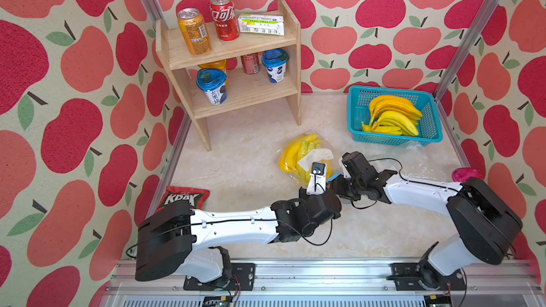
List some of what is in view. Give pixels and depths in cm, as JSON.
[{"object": "yellow bananas in basket", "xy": [401, 126], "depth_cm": 103.7}, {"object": "teal plastic basket", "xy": [391, 116], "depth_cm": 104.1}, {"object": "small red can", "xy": [251, 64], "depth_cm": 96.1}, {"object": "red cola can", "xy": [222, 8], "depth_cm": 70.2}, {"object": "wooden two-tier shelf", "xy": [248, 71], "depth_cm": 98.8}, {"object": "aluminium base rail", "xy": [278, 290], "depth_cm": 81.7}]
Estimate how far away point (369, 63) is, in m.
1.153
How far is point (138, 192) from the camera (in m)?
0.871
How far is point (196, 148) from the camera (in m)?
1.042
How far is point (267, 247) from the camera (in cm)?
81.2
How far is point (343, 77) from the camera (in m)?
1.207
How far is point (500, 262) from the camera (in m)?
0.441
